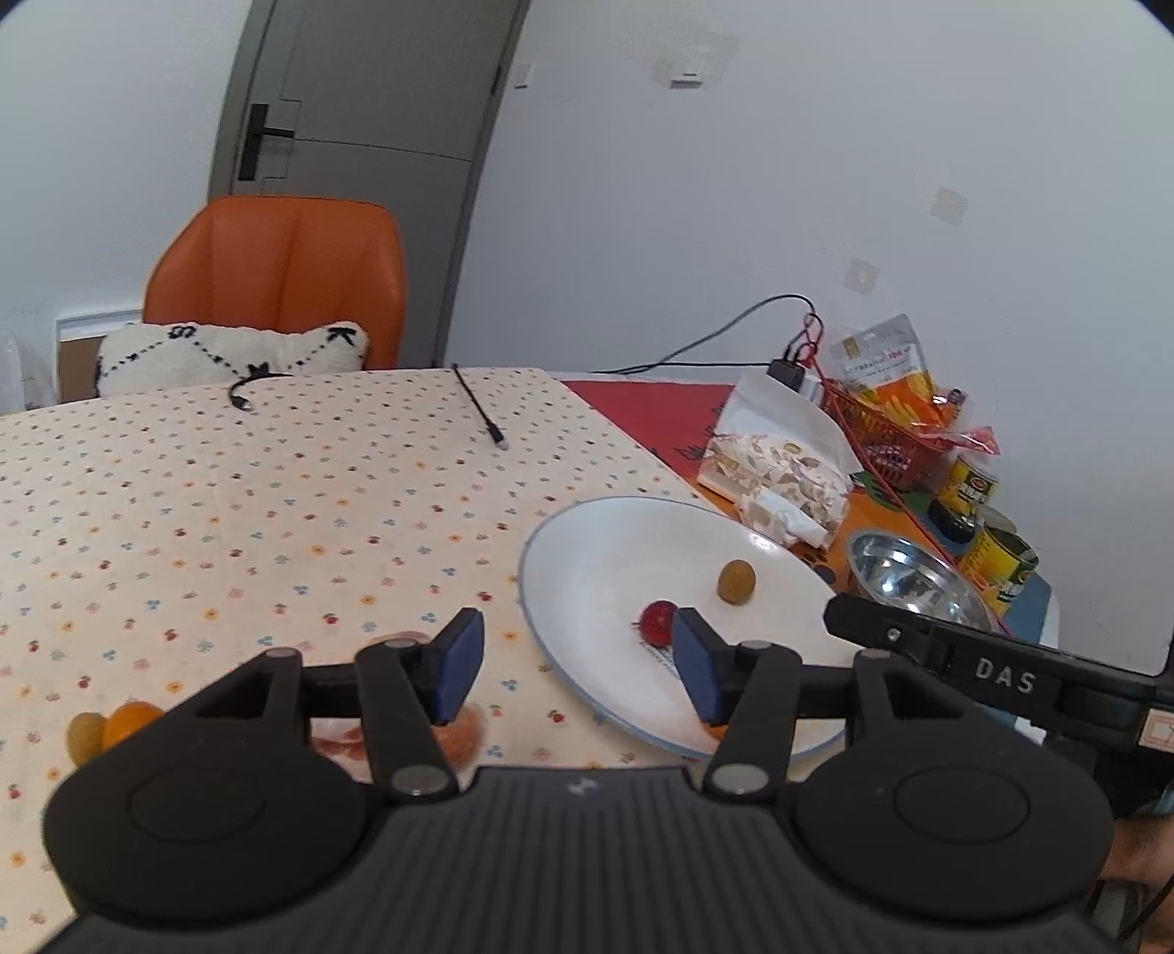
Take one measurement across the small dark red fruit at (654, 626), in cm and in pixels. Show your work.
True span ≈ 2.5 cm
Opposite edges: (651, 645), (659, 600)
Apparent span = sqrt((659 - 651)^2 + (645 - 600)^2) = 46 px
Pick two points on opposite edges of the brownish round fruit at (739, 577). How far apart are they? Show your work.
True span ≈ 2.9 cm
Opposite edges: (727, 602), (747, 562)
Apparent span = sqrt((747 - 727)^2 + (602 - 562)^2) = 45 px
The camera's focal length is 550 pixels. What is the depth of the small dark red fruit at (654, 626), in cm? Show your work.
Depth = focal length * true span / apparent span = 550 * 2.5 / 46 = 29.9 cm
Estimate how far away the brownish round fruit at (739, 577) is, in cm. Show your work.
Depth = focal length * true span / apparent span = 550 * 2.9 / 45 = 35.4 cm
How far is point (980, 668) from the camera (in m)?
0.14
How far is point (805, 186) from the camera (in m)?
0.81
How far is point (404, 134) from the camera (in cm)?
138.0
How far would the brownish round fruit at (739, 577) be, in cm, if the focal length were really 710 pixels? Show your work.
Depth = focal length * true span / apparent span = 710 * 2.9 / 45 = 45.8 cm
